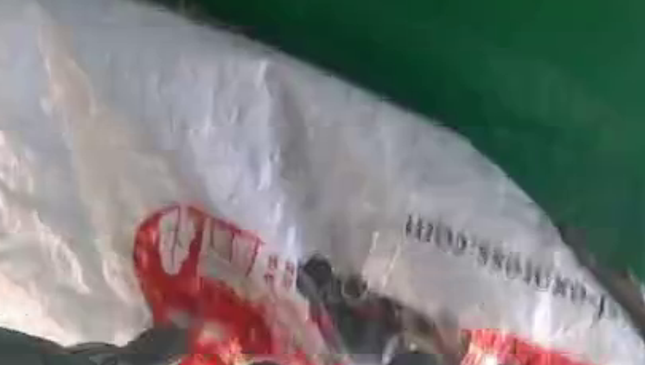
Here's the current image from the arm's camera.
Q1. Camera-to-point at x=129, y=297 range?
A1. Around 16.5 centimetres

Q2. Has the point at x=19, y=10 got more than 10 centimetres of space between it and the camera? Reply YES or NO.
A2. YES

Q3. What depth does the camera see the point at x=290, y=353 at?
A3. Around 16.2 centimetres

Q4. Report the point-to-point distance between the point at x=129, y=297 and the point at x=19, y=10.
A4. Around 7.2 centimetres

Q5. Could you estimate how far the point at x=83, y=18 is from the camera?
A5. Around 15.6 centimetres

